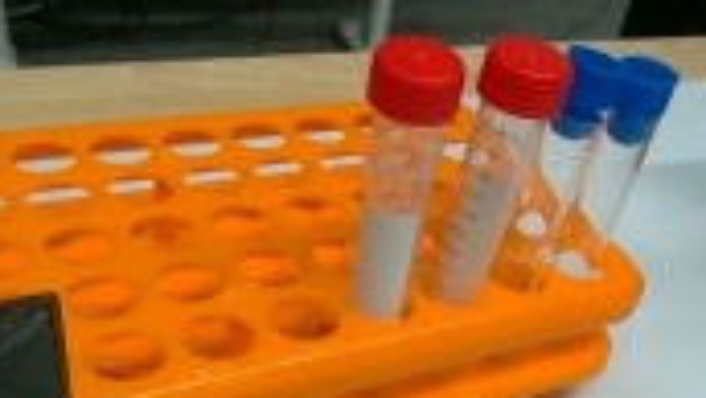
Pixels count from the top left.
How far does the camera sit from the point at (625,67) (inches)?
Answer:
Looks like 9.1 in.
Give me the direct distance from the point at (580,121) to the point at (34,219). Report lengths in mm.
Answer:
Best guess: 147 mm.
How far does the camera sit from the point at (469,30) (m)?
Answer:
I'd estimate 2.216 m.
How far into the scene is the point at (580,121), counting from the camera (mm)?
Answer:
Around 223 mm.
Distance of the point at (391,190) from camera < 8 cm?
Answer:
No
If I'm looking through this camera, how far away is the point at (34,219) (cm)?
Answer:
Depth: 24.8 cm.
